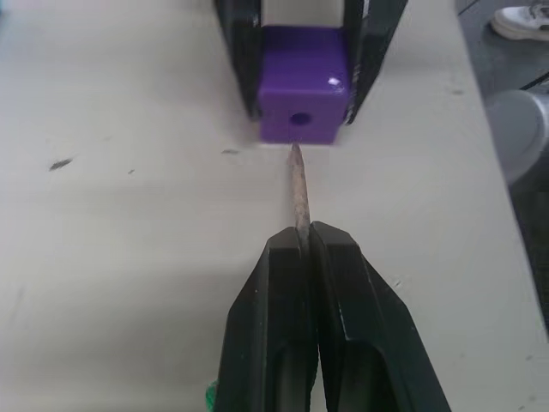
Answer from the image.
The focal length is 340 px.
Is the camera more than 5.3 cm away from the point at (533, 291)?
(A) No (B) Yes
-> B
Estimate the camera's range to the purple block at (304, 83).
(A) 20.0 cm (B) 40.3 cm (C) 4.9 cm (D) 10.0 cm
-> D
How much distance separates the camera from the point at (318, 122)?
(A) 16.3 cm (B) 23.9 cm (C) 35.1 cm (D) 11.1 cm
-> D
